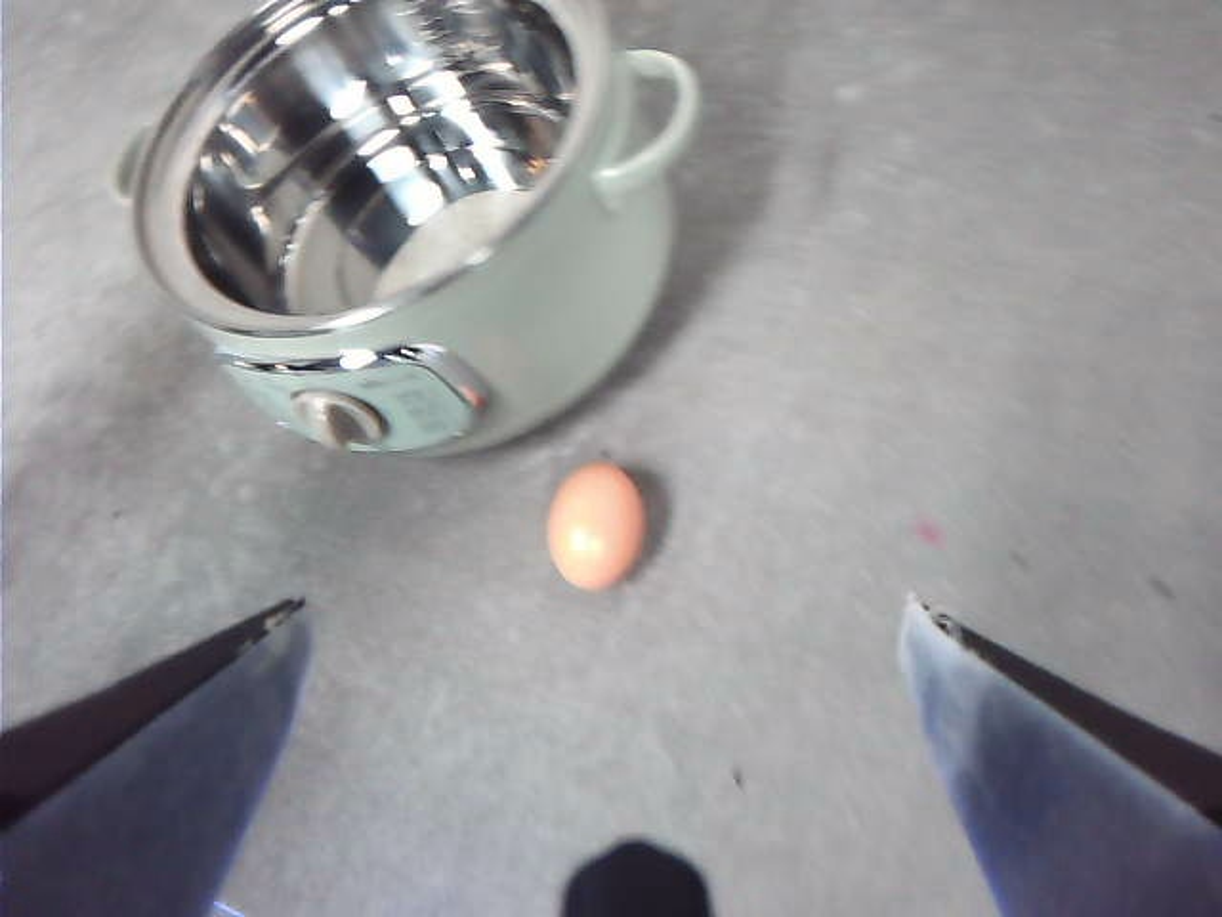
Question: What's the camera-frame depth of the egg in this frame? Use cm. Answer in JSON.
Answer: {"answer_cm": 37.9}

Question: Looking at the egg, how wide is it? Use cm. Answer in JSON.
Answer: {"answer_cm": 4.6}

